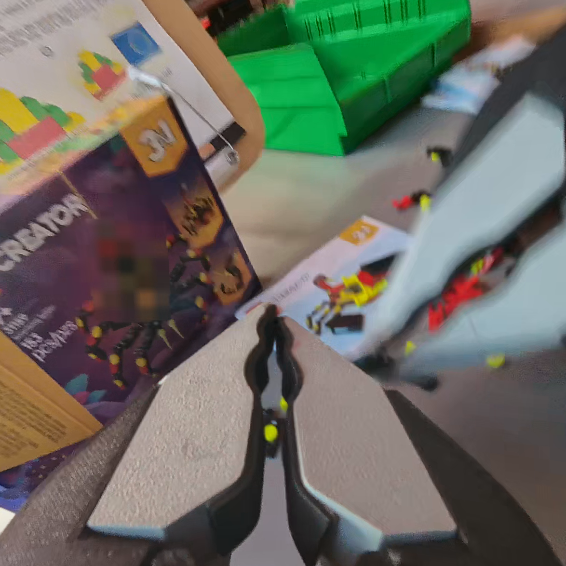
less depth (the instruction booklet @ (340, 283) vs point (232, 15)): instruction booklet @ (340, 283)
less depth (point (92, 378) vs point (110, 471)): point (110, 471)
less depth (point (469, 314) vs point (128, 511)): point (128, 511)
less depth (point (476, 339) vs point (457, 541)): point (457, 541)
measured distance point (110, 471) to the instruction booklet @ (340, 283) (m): 0.228
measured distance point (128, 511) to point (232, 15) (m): 2.291
